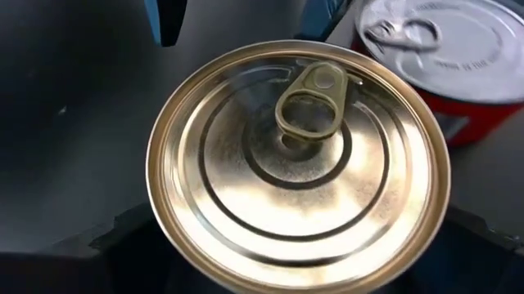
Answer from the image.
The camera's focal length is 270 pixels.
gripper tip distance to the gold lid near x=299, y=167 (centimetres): 3.1
